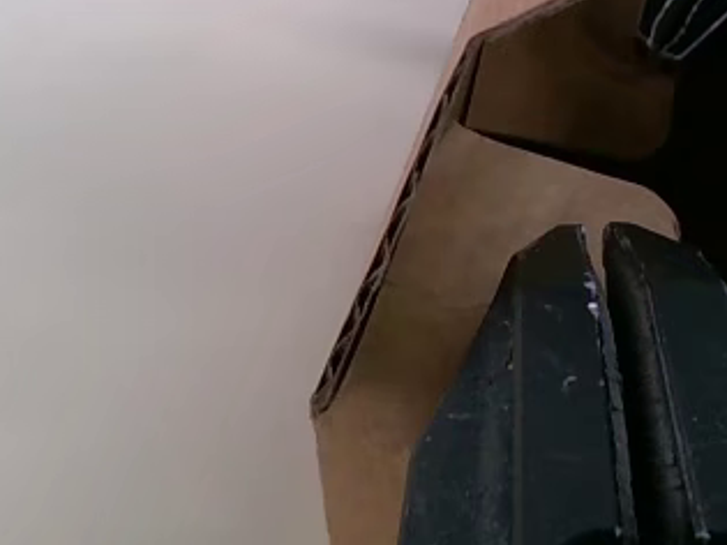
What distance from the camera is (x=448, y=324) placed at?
9.5cm

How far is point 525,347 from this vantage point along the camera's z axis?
0.227 ft

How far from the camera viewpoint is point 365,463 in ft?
0.309

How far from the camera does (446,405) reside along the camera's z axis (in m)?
0.070

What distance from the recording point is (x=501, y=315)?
2.95 inches

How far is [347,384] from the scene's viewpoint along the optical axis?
3.60 inches

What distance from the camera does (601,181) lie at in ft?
0.366

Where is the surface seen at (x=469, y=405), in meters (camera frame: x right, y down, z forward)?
(0.008, 0.010, 0.068)

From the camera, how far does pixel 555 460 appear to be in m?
0.061

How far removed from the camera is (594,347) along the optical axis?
0.068m
